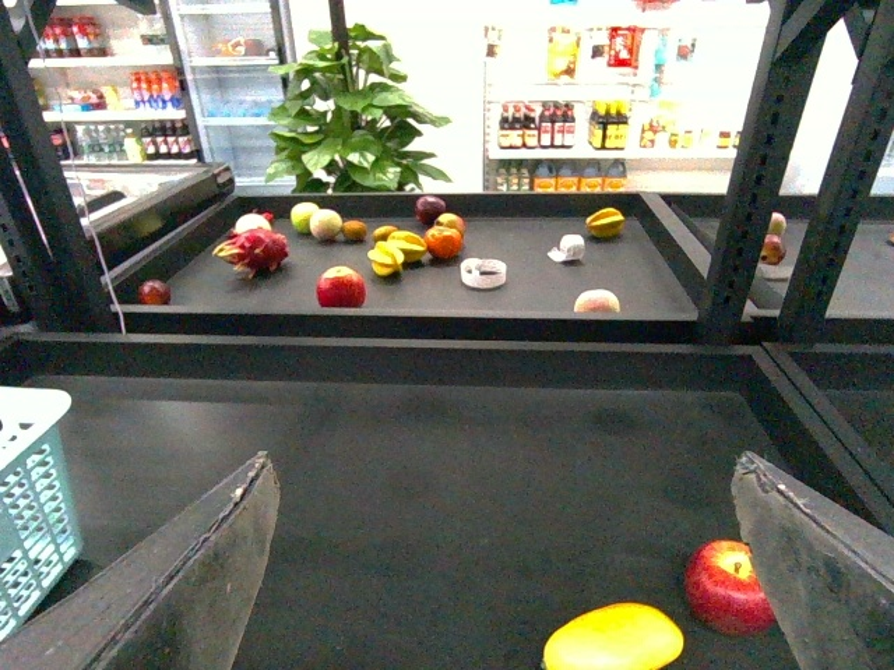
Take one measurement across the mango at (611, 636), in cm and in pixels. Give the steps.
True span ≈ 11.2 cm
Edges: (551, 636), (682, 636)
Span in pixels = 682 - 551 = 131 px
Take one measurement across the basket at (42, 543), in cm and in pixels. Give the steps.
True span ≈ 20.2 cm
Edges: (41, 390), (41, 599)
Span in pixels = 599 - 390 = 209 px
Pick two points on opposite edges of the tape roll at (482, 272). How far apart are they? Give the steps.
True span ≈ 9.3 cm
Edges: (461, 272), (505, 276)
Span in pixels = √((505 - 461)² + (276 - 272)²) = 44 px
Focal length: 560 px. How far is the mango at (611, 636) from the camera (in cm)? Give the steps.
Depth = focal length · true span / span in pixels = 560 · 11.2 / 131 = 47.9 cm
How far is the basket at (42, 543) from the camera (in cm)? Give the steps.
Depth = focal length · true span / span in pixels = 560 · 20.2 / 209 = 54.1 cm
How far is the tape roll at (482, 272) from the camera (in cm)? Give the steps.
Depth = focal length · true span / span in pixels = 560 · 9.3 / 44 = 118.4 cm
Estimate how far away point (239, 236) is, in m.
1.214
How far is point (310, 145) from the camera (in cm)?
223.1
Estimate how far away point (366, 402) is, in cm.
82.3
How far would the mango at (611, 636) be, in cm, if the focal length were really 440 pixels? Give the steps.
Depth = focal length · true span / span in pixels = 440 · 11.2 / 131 = 37.6 cm
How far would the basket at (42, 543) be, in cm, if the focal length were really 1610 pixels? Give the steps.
Depth = focal length · true span / span in pixels = 1610 · 20.2 / 209 = 155.6 cm
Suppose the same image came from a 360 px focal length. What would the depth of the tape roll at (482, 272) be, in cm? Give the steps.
Depth = focal length · true span / span in pixels = 360 · 9.3 / 44 = 76.1 cm
